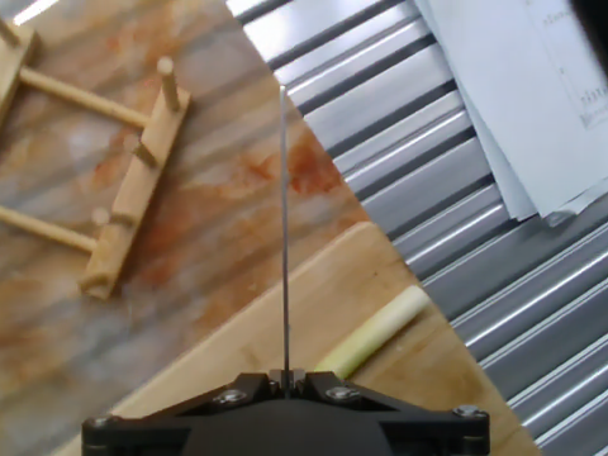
The spot at (493,174) lies at roughly 0.46 m from the camera.
Along the camera's viewing axis, the spot at (569,409) is 0.47 m out.
The distance between the lens and the spot at (8,103) is 0.39 m.
The spot at (343,34) lies at roughly 0.44 m from the camera.
The straight-line distance between the spot at (241,19) and the spot at (343,34) is 0.08 m.
The spot at (569,409) and the spot at (8,103) sit about 0.48 m from each other.
